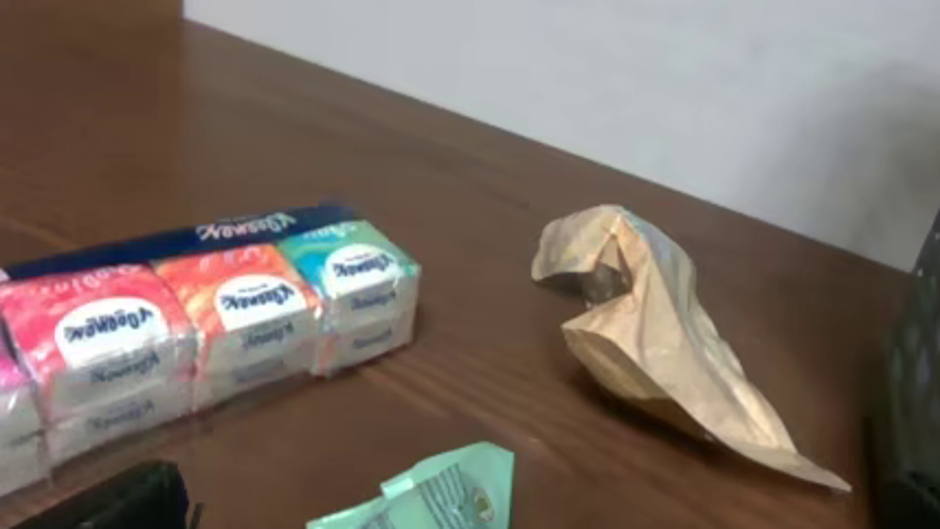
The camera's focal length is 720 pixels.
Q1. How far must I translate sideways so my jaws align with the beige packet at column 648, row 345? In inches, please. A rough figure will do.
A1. right 2

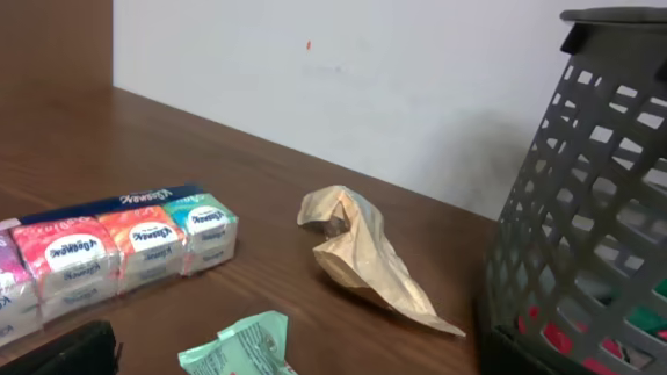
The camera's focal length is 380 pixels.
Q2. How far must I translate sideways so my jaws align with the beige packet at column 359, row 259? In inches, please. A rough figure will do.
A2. right 2

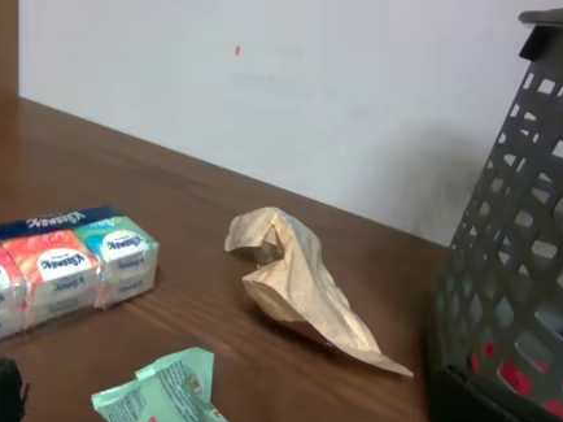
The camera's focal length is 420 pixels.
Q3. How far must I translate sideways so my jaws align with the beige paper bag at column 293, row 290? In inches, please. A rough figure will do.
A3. right 2

